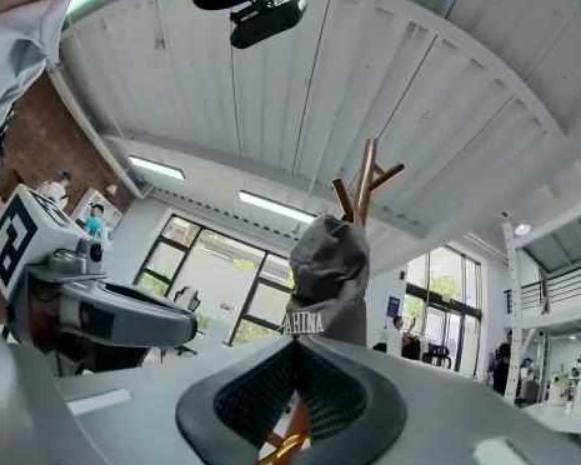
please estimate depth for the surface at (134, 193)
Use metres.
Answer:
4.019 m
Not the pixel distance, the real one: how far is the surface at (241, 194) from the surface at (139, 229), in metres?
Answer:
3.252 m
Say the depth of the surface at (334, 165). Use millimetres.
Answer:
2057 mm
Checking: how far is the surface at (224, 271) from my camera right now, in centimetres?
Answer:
401.3 cm
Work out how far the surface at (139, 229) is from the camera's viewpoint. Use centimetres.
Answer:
392.7 cm
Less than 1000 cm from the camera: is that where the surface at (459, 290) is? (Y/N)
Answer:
Y
